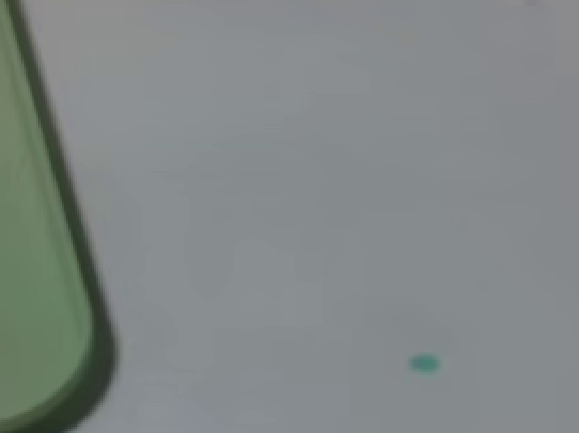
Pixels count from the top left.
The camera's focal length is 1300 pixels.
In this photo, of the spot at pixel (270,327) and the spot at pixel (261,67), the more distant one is the spot at pixel (261,67).
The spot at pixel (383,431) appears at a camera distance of 0.41 metres.
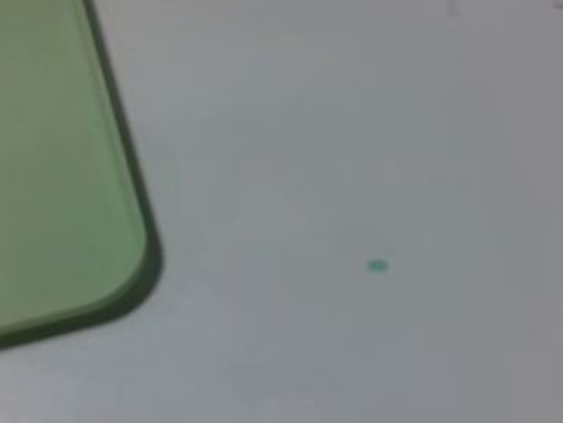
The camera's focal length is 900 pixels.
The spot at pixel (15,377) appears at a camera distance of 0.39 metres.
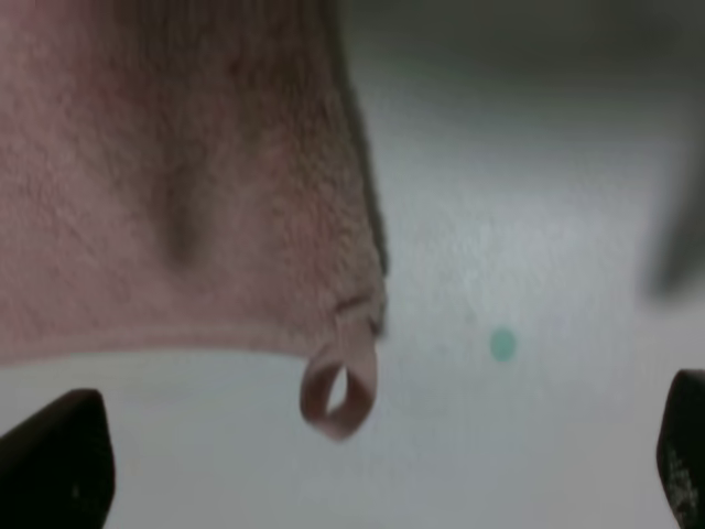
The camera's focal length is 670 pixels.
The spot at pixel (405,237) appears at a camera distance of 0.14 metres.
